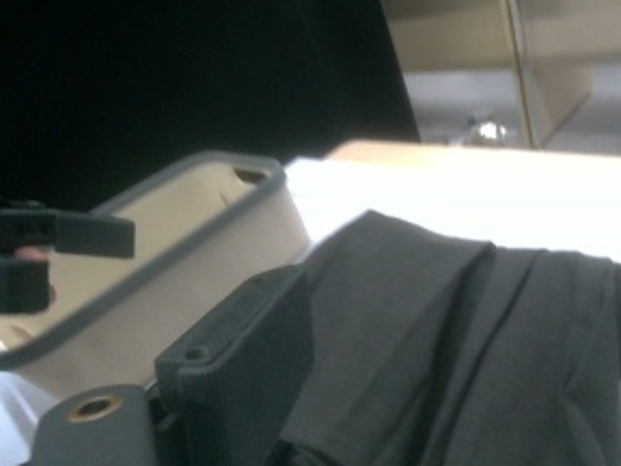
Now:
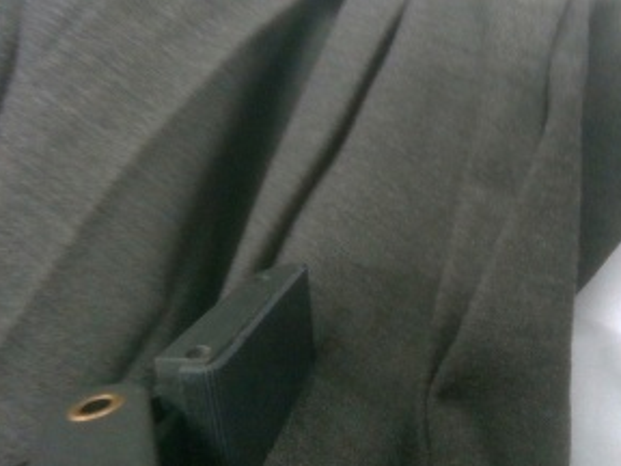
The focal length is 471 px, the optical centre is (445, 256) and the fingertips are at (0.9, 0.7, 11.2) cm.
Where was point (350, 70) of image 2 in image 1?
[508, 287]
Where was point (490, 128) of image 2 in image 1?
[581, 305]
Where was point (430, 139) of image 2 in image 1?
[551, 312]
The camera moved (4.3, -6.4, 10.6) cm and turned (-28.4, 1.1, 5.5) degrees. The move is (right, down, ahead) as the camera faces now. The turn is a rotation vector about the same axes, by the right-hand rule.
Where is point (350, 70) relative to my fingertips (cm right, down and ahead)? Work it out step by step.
Match in image 1: (508, 287)
Lens distortion: small
Without the rotation = (508, 287) rotated by (28.4, -1.1, -5.5) degrees = (495, 34)
Disparity in x = 495 − 350 = 145 px
Pixels from centre = 495 − 445 = 50 px
Depth = (focal length × move right − pixels from centre × move ahead) / disparity = (471 × 4.3 − 50 × 10.6) / 145 = (2025.3 − 530) / 145 = 1495.3 / 145 = 10.3 cm
Right of the camera = (x − centre x) × depth / focal length = (350 − 445) × 10.3 / 471 = -2.1 cm
Down from the camera = (y − centre y) × depth / focal length = (70 − 256) × 10.3 / 471 = -4.1 cm
From the fingertips = (right, down, depth) − fingertips = (-2.1, -4.1, 10.3) − (0.9, 0.7, 11.2) = (-3.0, -4.8, -0.9) cm
Between the fingers? no
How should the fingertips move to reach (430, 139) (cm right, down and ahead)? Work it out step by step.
Match in image 1: (551, 312)
Lens distortion: small
Without the rotation = (551, 312) rotated by (28.4, -1.1, -5.5) degrees = (542, 59)
Disparity in x = 542 − 430 = 112 px
Pixels from centre = 542 − 445 = 97 px
Depth = (focal length × move right − pixels from centre × move ahead) / disparity = (471 × 4.3 − 97 × 10.6) / 112 = (2025.3 − 1028.2) / 112 = 997.1 / 112 = 8.9 cm
Right of the camera = (x − centre x) × depth / focal length = (430 − 445) × 8.9 / 471 = -0.3 cm
Down from the camera = (y − centre y) × depth / focal length = (139 − 256) × 8.9 / 471 = -2.2 cm
From the fingertips = (right, down, depth) − fingertips = (-0.3, -2.2, 8.9) − (0.9, 0.7, 11.2) = (-1.2, -2.9, -2.3) cm
Between the fingers? no
